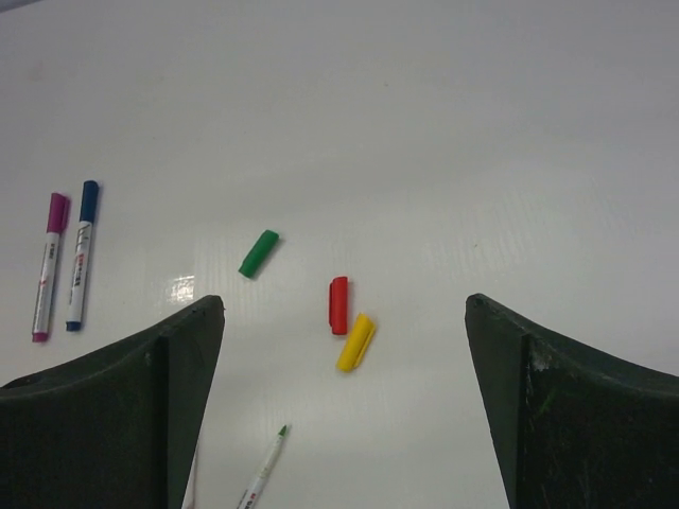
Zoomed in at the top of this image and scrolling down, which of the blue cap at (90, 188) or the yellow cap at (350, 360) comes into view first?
the blue cap
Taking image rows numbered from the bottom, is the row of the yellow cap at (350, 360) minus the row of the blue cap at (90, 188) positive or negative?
negative
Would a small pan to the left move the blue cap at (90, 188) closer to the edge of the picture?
no
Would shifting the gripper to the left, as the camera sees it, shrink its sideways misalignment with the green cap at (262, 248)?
yes
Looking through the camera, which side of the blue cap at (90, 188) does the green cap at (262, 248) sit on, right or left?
right
